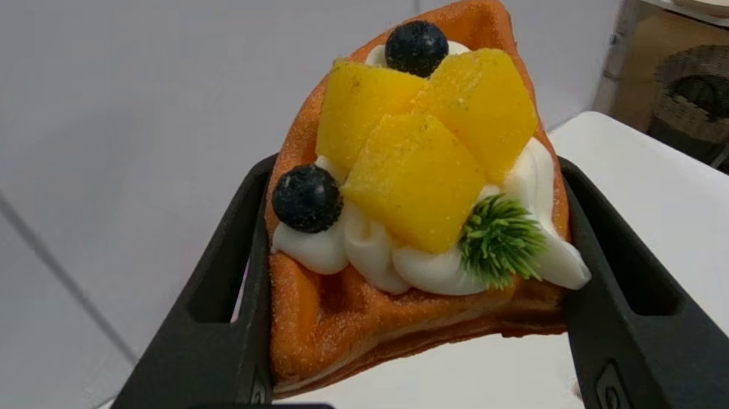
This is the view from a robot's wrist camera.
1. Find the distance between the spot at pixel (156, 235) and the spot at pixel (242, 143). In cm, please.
11.9 cm
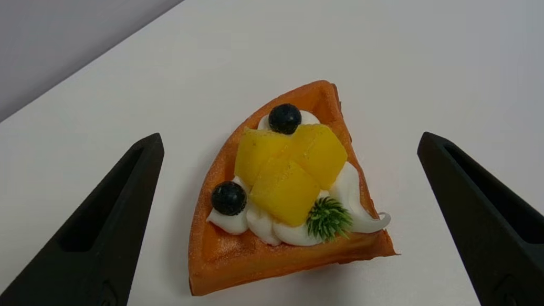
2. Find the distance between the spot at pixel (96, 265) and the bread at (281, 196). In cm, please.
6.6 cm
